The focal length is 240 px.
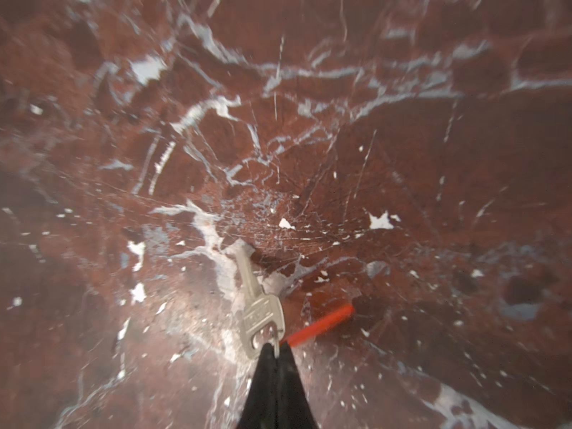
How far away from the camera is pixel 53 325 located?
142mm

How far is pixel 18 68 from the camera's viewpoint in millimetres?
147

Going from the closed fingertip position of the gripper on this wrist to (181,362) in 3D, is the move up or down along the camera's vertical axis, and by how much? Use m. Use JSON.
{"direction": "down", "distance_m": 0.029}

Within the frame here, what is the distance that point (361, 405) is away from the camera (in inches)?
5.06

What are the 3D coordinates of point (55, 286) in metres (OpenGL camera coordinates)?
(-0.143, -0.042, -0.142)

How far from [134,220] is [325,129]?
0.12 metres

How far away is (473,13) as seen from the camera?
0.424 ft

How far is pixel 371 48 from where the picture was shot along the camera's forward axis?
5.21 inches

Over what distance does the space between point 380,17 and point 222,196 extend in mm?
123

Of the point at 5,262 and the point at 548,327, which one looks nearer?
the point at 548,327

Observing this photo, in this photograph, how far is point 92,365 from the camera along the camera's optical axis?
0.14 meters

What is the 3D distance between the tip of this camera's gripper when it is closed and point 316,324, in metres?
0.04

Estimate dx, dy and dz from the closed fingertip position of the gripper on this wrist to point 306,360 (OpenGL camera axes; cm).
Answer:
(1.7, -2.3, -3.7)

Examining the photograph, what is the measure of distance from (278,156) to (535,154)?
12.7 cm

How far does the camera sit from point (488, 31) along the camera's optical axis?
0.422 ft

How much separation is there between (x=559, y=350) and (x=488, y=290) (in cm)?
4.0

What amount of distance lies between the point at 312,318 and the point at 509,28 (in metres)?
0.17

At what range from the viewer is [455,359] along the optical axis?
0.414 feet

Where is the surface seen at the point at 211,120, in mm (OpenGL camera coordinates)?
(-43, 51, -137)

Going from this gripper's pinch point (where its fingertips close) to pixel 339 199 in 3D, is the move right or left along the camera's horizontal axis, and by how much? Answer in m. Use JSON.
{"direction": "right", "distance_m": 0.035}

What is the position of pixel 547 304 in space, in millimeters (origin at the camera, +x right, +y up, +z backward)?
(127, -41, -124)

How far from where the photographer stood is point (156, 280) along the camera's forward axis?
0.14 meters

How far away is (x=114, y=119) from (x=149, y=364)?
0.453 ft
